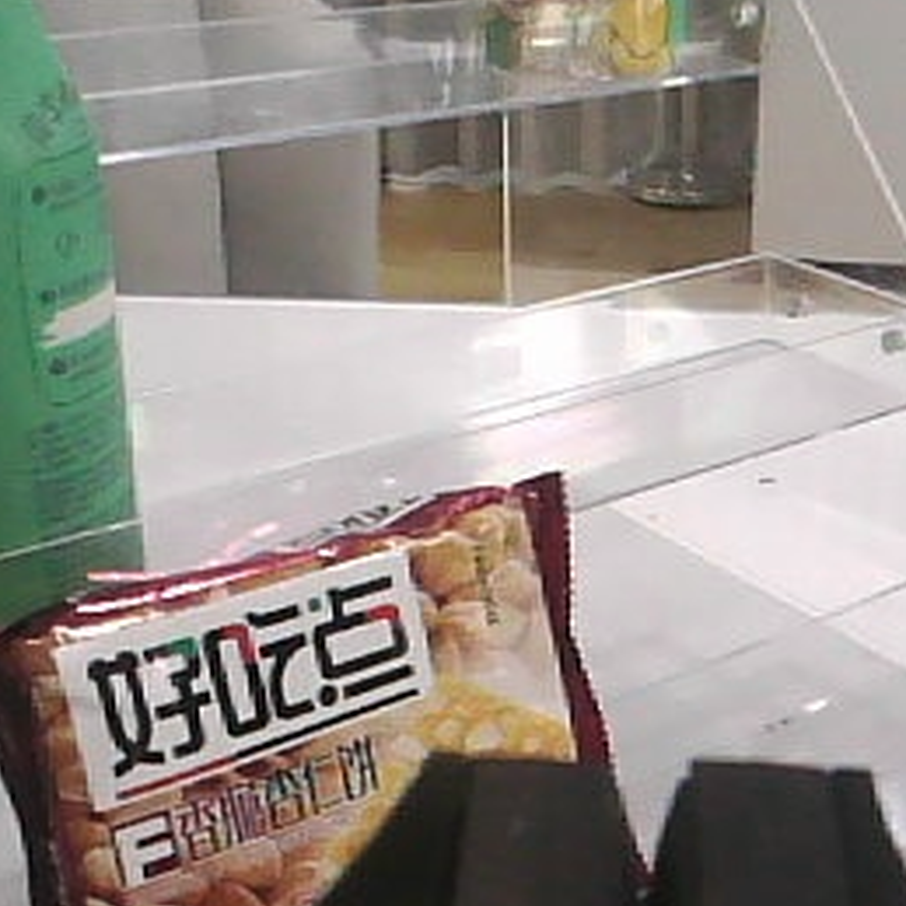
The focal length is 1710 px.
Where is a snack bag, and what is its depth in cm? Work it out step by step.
Location: (208, 736)
Opposite edges: (26, 853), (586, 685)
Apparent span = sqrt((586 - 26)^2 + (853 - 685)^2) = 585 px
True span: about 13.4 cm
Depth = focal length * true span / apparent span = 1710 * 13.4 / 585 = 39.2 cm
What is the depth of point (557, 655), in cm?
41.3
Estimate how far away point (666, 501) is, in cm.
70.9
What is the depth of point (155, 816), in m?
0.352
